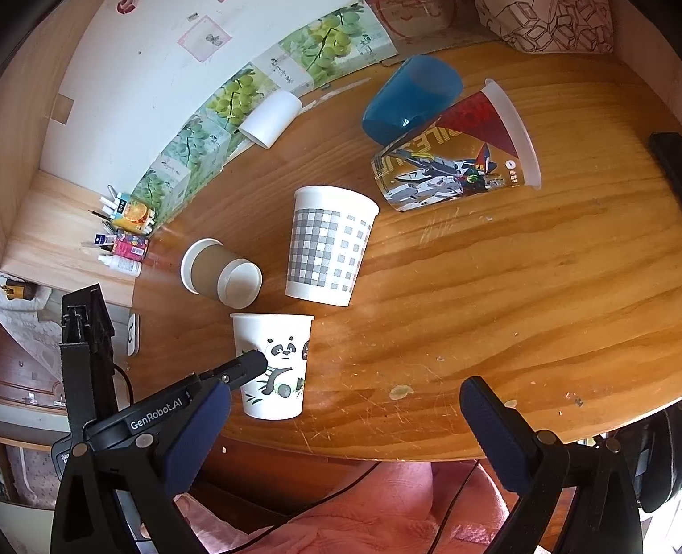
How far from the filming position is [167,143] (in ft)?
1.530

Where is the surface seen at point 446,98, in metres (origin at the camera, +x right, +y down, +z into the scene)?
(0.096, -0.170, 0.205)

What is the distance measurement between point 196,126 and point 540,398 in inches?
25.89

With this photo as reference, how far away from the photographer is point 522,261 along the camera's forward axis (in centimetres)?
16.9

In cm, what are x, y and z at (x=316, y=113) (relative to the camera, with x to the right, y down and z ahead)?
(-3.6, -24.1, 35.4)

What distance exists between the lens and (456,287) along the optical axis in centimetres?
19.1

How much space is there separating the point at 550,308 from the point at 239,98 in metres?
0.558

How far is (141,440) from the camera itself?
0.059 meters

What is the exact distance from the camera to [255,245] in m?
0.327

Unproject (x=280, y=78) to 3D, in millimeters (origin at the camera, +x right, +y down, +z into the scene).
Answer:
(-107, -355, 387)

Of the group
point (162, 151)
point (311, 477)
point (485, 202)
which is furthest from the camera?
point (311, 477)

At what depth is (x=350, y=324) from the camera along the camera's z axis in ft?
0.751

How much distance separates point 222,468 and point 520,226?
176.0 cm

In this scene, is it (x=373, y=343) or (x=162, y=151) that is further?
(x=162, y=151)

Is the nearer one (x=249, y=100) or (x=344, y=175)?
(x=344, y=175)

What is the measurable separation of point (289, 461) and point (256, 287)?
3.598ft

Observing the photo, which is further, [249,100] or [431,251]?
[249,100]

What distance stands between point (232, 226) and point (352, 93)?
25.7cm

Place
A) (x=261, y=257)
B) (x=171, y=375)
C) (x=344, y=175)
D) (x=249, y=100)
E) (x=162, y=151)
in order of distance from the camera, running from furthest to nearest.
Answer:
(x=162, y=151), (x=249, y=100), (x=171, y=375), (x=261, y=257), (x=344, y=175)

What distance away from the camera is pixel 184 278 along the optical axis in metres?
0.286

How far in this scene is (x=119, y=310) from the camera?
584 mm

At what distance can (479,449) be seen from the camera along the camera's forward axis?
0.145m

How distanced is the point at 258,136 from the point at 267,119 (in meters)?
0.030
